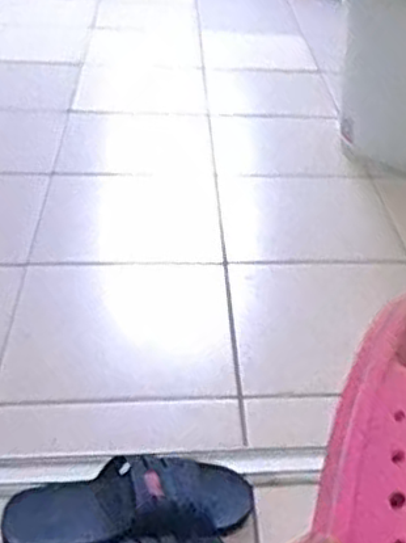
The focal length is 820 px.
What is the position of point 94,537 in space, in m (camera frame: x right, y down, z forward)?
(-0.112, 0.278, 0.912)

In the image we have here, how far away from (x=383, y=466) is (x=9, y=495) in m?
0.751

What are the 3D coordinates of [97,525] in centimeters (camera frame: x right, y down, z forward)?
(-11.1, 27.0, 92.5)

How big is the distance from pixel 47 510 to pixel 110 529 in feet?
0.304

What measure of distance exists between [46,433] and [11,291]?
0.359 m

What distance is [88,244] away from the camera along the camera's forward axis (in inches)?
71.59

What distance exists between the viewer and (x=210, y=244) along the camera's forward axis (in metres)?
1.898

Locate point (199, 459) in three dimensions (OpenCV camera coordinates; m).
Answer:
(-0.002, 0.233, 1.053)

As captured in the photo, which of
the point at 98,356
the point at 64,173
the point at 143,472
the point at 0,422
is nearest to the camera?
the point at 143,472

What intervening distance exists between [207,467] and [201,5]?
1792mm

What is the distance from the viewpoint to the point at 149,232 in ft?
6.087

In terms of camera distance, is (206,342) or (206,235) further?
(206,235)

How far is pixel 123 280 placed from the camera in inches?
59.01

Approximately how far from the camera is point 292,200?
73.36 inches

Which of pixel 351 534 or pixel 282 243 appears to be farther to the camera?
pixel 282 243

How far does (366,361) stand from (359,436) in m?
0.032

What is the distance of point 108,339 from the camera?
1.481 metres

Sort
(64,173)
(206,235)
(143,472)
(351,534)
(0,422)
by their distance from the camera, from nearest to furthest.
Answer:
(351,534) < (143,472) < (0,422) < (64,173) < (206,235)

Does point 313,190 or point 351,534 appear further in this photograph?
point 313,190

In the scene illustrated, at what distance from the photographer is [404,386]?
33.6 centimetres

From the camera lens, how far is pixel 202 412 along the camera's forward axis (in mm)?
1147

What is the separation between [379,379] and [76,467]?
742 millimetres

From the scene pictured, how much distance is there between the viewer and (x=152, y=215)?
6.013ft
